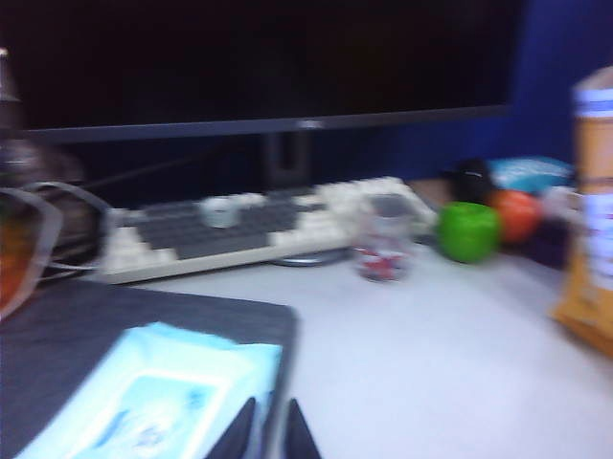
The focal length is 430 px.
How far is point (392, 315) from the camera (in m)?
0.479
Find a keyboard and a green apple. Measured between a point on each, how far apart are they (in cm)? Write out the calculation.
Keyboard: at (165, 239), depth ≈ 54.7 cm
Green apple: at (469, 225), depth ≈ 55.8 cm
Offset in the image plane ≈ 38.7 cm
Depth offset = 55.8 − 54.7 = 1.1 cm
Total distance = √(offset in the image plane² + depth offset²) = √(38.7² + 1.1²) = 38.7 cm
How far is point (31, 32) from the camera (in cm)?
41.2
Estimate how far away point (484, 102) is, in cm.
62.3
